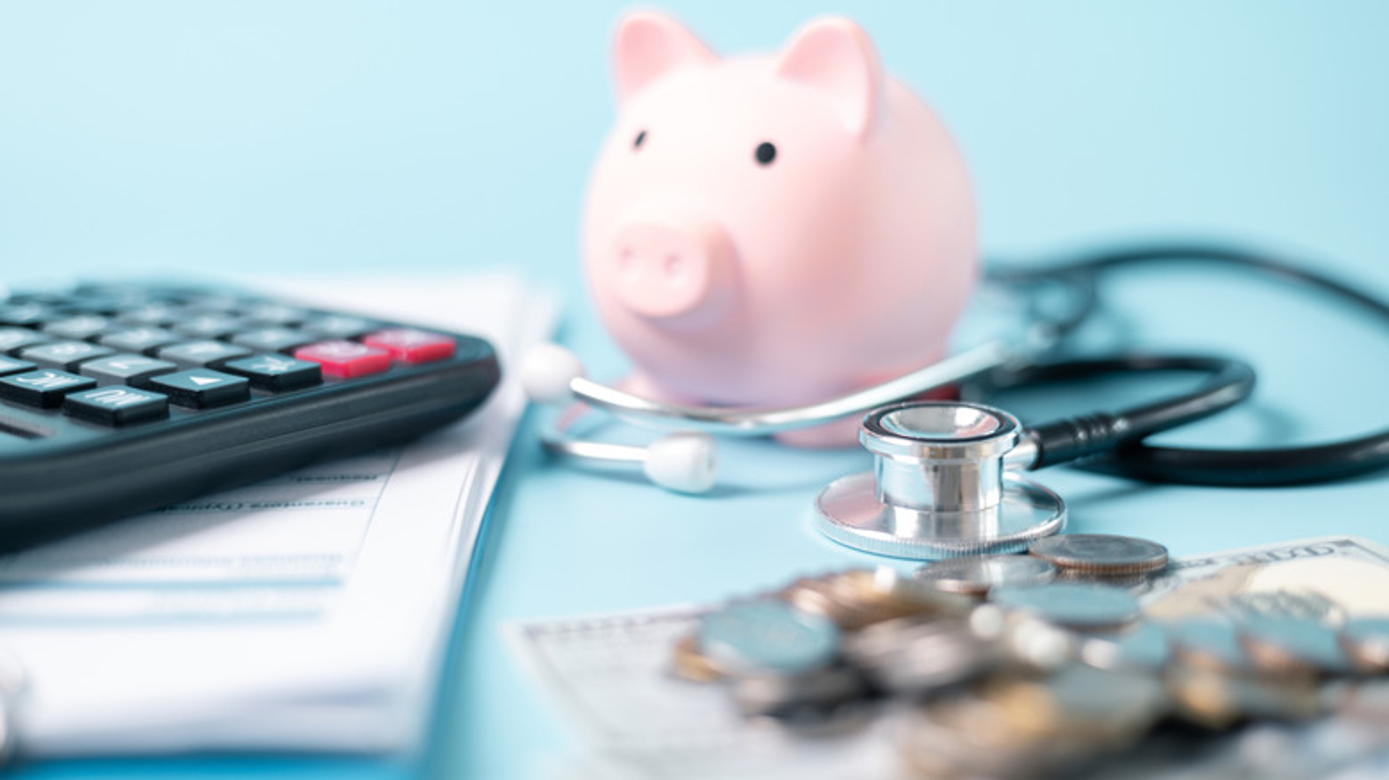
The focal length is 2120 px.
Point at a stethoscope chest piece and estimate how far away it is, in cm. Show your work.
Pixel: (939, 487)
Opposite edges: (820, 494), (1058, 495)
Span in pixels = √((1058 − 820)² + (495 − 494)²) = 238 px
Real span ≈ 4.5 cm
Depth = focal length × real span / span in pixels = 2120 × 4.5 / 238 = 40.1 cm
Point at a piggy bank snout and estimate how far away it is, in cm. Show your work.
Pixel: (670, 268)
Opposite edges: (609, 268), (731, 266)
Span in pixels = √((731 − 609)² + (268 − 266)²) = 122 px
Real span ≈ 2.5 cm
Depth = focal length × real span / span in pixels = 2120 × 2.5 / 122 = 43.4 cm
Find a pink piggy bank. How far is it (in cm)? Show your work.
Pixel: (773, 223)
Opposite edges: (617, 34), (912, 369)
Span in pixels = √((912 − 617)² + (369 − 34)²) = 446 px
Real span ≈ 9.3 cm
Depth = focal length × real span / span in pixels = 2120 × 9.3 / 446 = 44.2 cm
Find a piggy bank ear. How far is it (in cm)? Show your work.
Pixel: (837, 70)
Opposite edges: (804, 27), (875, 116)
Span in pixels = √((875 − 804)² + (116 − 27)²) = 114 px
Real span ≈ 2.4 cm
Depth = focal length × real span / span in pixels = 2120 × 2.4 / 114 = 44.6 cm
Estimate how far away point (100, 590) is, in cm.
36.6
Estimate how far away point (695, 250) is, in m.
0.427
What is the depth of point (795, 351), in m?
0.440
